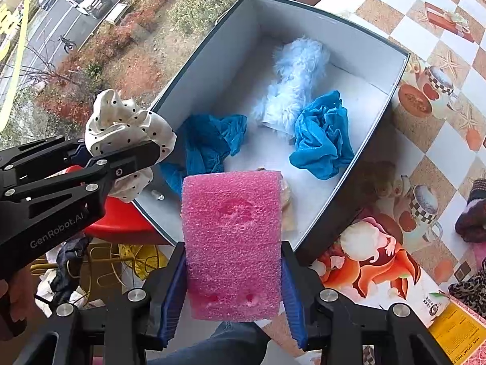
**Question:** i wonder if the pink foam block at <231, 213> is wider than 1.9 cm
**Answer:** Yes.

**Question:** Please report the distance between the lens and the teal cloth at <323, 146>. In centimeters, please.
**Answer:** 21.5 cm.

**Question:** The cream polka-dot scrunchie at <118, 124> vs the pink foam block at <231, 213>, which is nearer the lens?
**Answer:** The pink foam block.

